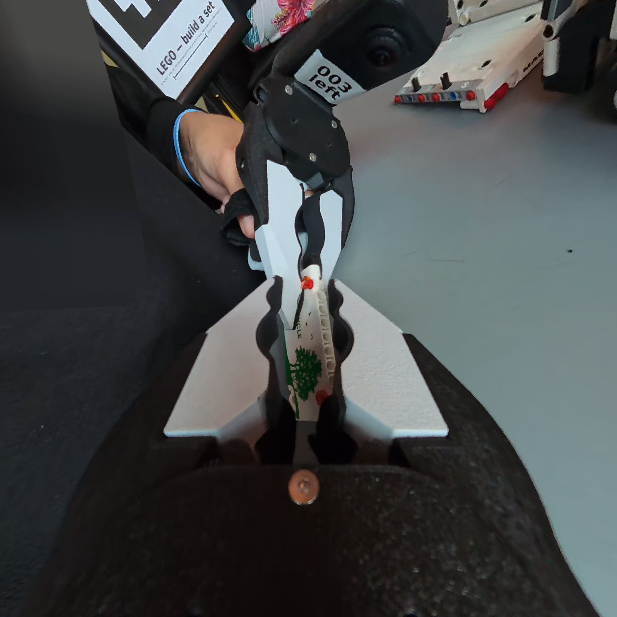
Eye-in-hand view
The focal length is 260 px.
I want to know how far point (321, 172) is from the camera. 0.180 meters
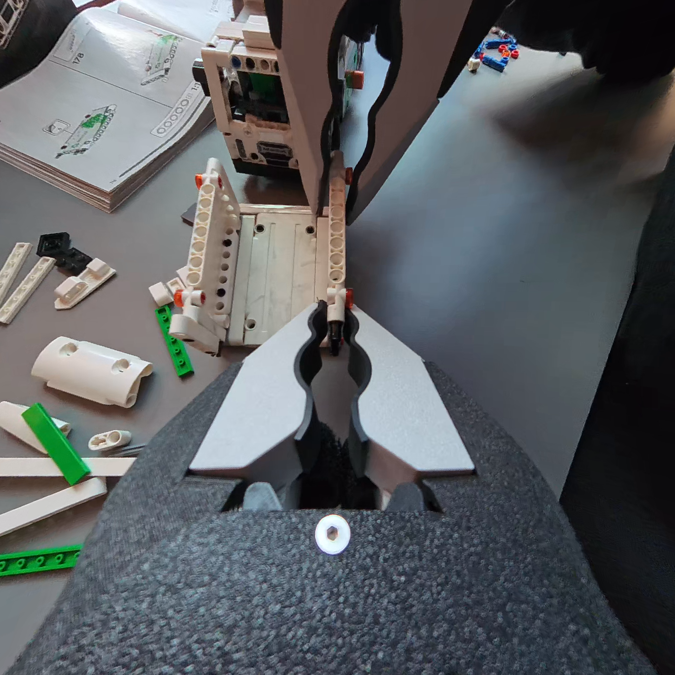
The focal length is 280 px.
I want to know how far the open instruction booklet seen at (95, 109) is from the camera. 0.238 meters
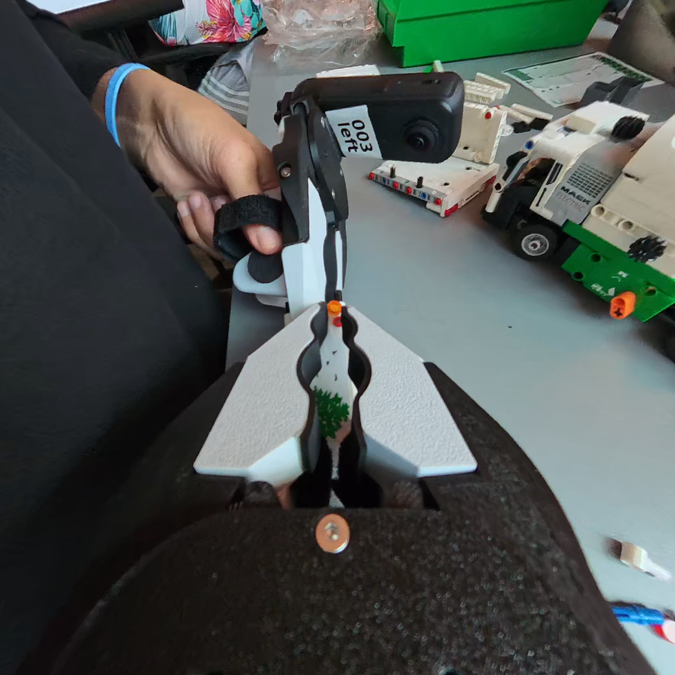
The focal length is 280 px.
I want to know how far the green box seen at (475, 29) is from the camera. 0.388 meters
